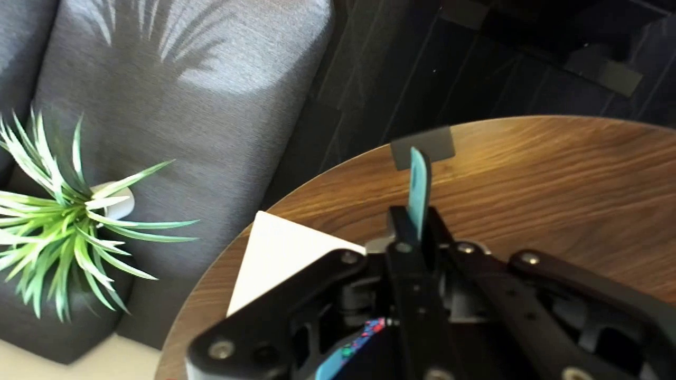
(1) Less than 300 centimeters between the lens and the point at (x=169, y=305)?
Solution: Yes
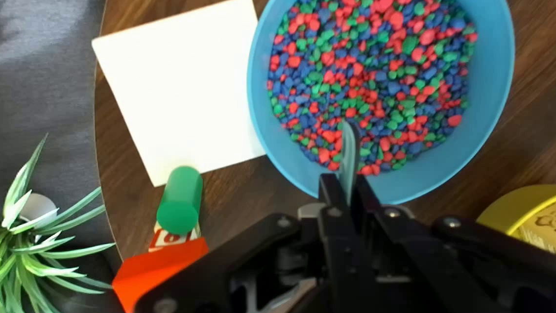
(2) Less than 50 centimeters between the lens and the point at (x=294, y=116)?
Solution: Yes
